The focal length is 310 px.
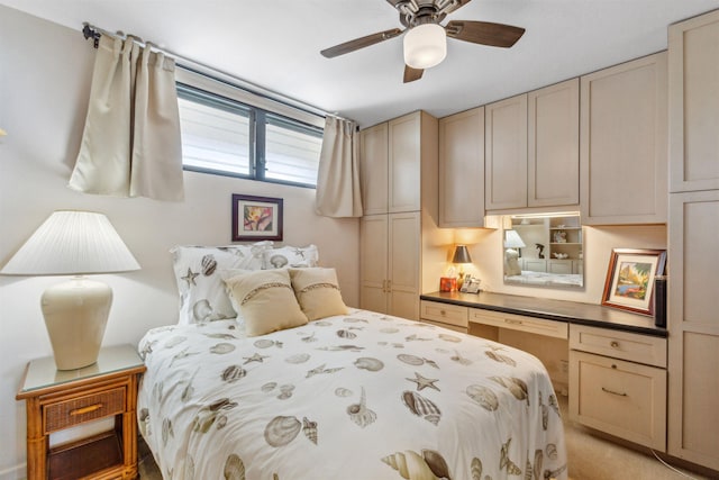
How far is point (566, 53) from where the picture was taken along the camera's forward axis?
205 centimetres

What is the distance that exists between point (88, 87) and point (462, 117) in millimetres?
2899

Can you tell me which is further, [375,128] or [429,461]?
[375,128]

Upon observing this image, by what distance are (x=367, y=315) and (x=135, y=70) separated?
2.25 metres

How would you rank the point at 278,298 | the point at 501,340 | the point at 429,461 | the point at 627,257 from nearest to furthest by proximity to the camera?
the point at 429,461 < the point at 278,298 < the point at 627,257 < the point at 501,340

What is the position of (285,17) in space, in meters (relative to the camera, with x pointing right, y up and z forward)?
(-0.42, 1.28, 1.76)

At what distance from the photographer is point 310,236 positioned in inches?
120

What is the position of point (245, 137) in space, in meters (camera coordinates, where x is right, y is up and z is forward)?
(-0.99, 0.89, 2.66)

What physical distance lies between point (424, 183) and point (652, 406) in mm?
2227

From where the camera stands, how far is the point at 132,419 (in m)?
1.64

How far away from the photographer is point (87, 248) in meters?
1.58

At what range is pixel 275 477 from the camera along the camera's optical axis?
31.3 inches

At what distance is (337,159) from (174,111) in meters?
1.50

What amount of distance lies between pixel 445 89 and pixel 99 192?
2.57 meters

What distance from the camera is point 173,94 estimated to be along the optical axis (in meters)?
2.13

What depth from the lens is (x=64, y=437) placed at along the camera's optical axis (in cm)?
179

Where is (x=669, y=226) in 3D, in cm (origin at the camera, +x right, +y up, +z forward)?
(182, 8, 181)

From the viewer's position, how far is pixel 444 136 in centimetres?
314

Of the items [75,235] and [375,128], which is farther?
[375,128]

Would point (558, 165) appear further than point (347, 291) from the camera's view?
No

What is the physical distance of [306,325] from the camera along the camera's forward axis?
1.95 meters

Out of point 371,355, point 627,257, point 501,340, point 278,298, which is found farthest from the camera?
point 501,340

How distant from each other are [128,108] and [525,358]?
2.70 meters
